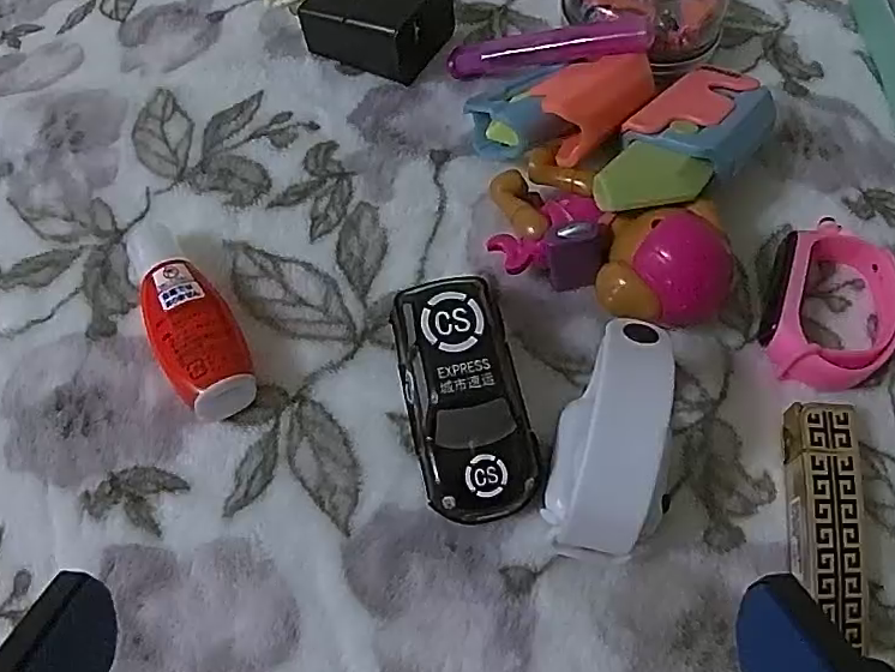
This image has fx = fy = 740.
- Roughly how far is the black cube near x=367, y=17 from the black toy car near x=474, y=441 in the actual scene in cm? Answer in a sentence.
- The segment joining the black cube near x=367, y=17 and the black toy car near x=474, y=441 has a length of 17.0 cm.
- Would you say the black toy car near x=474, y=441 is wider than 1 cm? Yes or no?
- Yes.
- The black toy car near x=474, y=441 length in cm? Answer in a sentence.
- The overall length of the black toy car near x=474, y=441 works out to 6.9 cm.
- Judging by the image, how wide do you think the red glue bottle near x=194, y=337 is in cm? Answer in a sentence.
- The real width of the red glue bottle near x=194, y=337 is roughly 2.7 cm.
